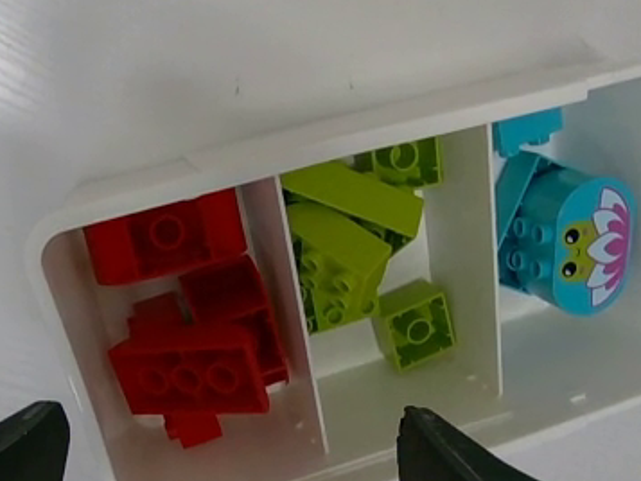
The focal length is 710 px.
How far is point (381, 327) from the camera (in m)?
0.341
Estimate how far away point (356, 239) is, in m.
0.287
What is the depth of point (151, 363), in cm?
28.3
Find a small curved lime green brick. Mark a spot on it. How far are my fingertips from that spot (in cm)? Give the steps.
Where the fingertips would meet: pixel (220, 421), depth ≈ 14.9 cm
Small curved lime green brick: pixel (412, 325), depth ≈ 34.6 cm
Forward = object depth - fingertip depth = 34.6 - 14.9 = 19.7 cm
Right of the fingertips ≈ 8.6 cm
Down from the fingertips ≈ -2.5 cm
Total distance = sqrt(forward^2 + right^2 + down^2) = sqrt(19.7^2 + 8.6^2 + (-2.5)^2) = 21.6 cm
